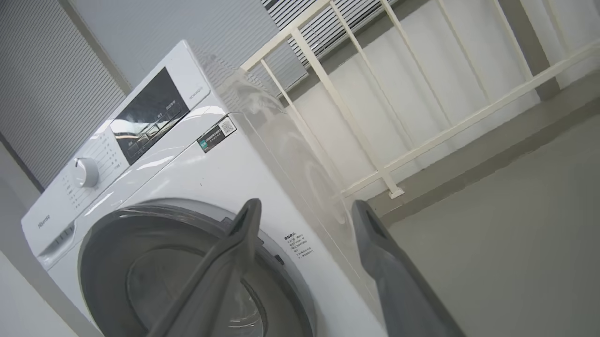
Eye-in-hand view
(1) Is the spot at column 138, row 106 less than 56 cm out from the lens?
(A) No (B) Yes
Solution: B
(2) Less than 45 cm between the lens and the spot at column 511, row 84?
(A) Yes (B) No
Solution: B
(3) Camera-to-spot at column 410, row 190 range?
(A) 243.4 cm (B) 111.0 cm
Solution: B
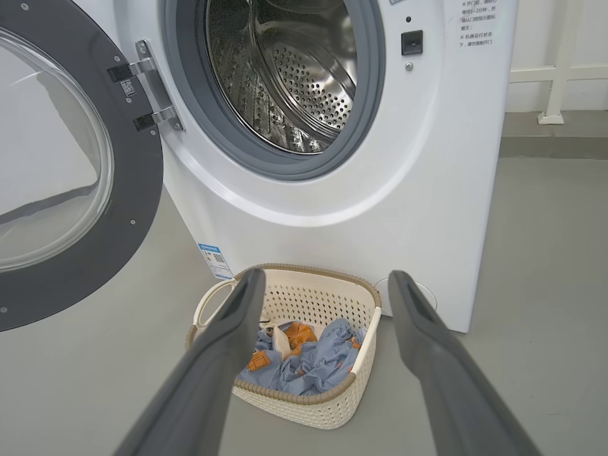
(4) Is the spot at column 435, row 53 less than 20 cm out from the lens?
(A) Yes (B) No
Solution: B
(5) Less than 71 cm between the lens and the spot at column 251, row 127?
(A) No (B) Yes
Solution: B
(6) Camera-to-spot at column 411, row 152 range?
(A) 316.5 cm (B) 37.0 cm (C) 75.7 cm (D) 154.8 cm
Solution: B
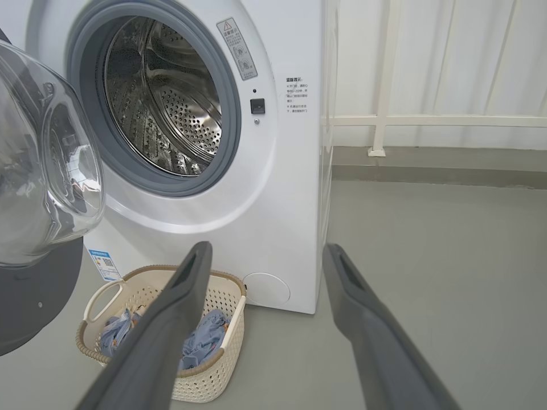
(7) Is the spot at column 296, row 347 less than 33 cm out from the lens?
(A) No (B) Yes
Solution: A
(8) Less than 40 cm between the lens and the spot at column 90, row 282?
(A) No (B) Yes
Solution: A
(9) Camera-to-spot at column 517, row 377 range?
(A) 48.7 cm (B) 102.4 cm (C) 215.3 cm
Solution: A
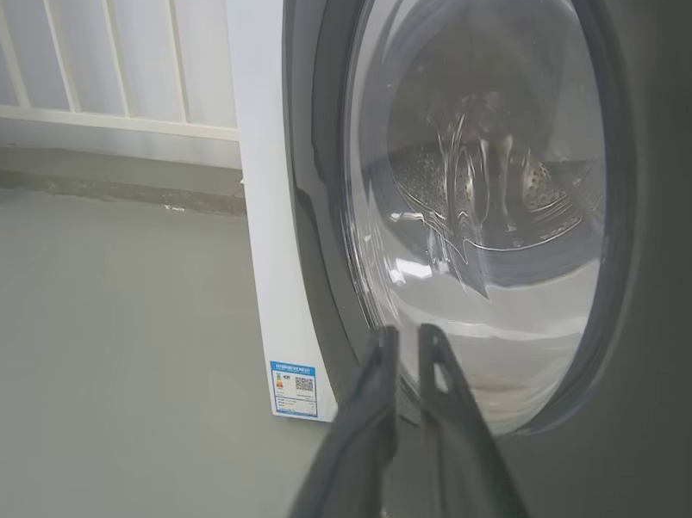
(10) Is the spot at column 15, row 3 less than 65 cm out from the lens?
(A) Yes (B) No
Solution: B
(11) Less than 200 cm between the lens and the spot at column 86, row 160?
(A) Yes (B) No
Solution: A
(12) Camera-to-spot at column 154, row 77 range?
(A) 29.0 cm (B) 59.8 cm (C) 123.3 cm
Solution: C
